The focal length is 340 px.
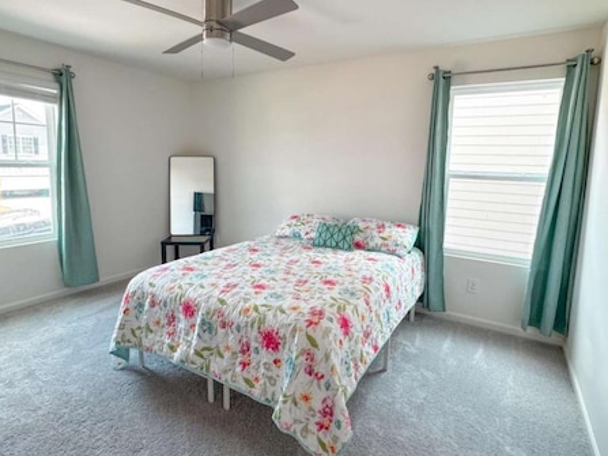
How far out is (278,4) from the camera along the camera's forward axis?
1548mm

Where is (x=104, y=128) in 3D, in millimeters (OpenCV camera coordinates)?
(-2091, -1053, 3537)

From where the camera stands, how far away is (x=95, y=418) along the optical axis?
192cm

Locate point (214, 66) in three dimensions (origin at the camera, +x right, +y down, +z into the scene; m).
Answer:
(-0.96, -1.75, 3.59)

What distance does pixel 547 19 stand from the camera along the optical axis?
2.31m

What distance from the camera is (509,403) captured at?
6.95 feet

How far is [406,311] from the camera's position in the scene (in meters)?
2.64

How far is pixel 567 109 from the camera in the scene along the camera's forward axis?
8.02 feet

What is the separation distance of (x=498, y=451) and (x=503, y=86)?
8.30 ft

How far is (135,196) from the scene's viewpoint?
399 cm

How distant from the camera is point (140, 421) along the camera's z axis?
6.26 ft

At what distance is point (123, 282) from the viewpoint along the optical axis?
3902 millimetres

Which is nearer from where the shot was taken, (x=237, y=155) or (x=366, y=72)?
(x=366, y=72)

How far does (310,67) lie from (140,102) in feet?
6.47

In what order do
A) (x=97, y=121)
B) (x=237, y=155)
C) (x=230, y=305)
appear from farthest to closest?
1. (x=237, y=155)
2. (x=97, y=121)
3. (x=230, y=305)

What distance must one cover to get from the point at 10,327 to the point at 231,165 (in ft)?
8.42

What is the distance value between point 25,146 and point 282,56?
8.38 ft

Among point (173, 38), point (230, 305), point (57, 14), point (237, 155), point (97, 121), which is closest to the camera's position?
point (230, 305)

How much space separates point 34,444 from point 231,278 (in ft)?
3.98

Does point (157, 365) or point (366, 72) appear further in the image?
point (366, 72)

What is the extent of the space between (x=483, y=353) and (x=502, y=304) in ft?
1.75

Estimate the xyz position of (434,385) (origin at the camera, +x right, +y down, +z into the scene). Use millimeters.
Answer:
(829, 990, 2264)
